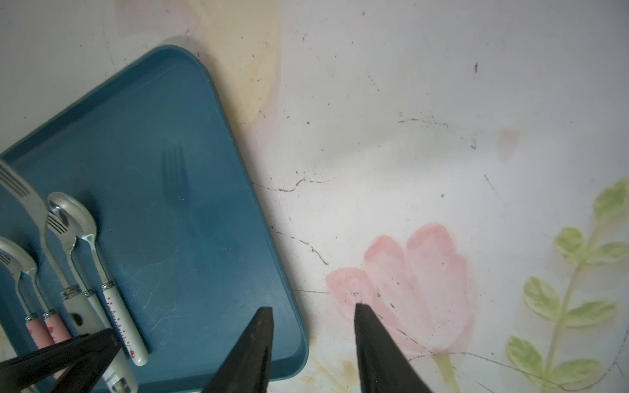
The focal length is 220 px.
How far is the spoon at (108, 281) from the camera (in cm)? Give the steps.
Physical span ≈ 17.2 cm
Edges: (60, 192), (148, 354)
Span in pixels = √((148 - 60)² + (354 - 192)²) = 184 px
Distance = focal length × physical span / span in pixels = 220 × 17.2 / 184 = 20.6 cm
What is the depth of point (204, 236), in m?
0.197
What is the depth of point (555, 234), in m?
0.142
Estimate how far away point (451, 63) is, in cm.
13.8
